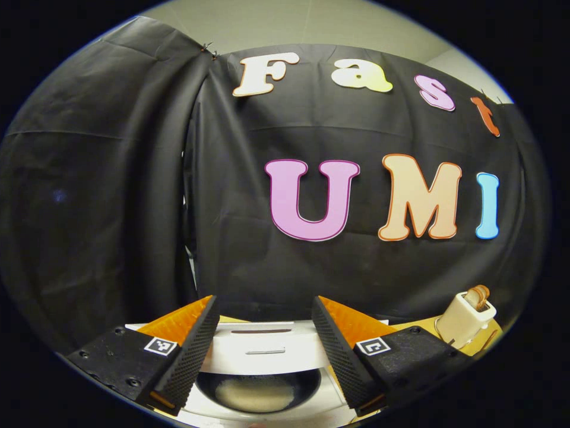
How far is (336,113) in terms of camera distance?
1.714ft

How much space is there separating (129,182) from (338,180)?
58.9 centimetres

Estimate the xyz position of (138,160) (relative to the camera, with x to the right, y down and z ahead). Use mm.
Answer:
(-402, -176, 394)

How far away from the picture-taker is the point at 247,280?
2.038 ft

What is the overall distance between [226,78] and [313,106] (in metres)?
0.470

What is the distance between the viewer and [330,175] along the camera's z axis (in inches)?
21.32

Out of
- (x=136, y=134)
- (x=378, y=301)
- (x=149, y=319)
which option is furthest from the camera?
(x=378, y=301)

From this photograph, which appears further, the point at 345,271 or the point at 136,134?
the point at 345,271

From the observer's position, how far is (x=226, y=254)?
0.620 m

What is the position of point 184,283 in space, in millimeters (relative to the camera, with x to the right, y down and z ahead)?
(-376, 302, 607)

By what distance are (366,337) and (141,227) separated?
579mm

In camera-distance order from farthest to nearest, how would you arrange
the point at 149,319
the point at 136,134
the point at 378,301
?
1. the point at 378,301
2. the point at 149,319
3. the point at 136,134

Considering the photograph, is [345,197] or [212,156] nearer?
[345,197]

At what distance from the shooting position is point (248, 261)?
2.021ft

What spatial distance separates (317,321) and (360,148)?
1.774 ft

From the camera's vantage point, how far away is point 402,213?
0.494m

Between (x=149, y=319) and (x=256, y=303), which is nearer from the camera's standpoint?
(x=149, y=319)

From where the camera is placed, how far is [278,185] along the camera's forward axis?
587mm

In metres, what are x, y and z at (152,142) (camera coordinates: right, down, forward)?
(-0.396, -0.252, 0.437)

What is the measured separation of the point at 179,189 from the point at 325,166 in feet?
1.567

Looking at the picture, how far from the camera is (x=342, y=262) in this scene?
56.8cm

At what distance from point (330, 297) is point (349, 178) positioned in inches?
17.70

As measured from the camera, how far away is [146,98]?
35.0 centimetres
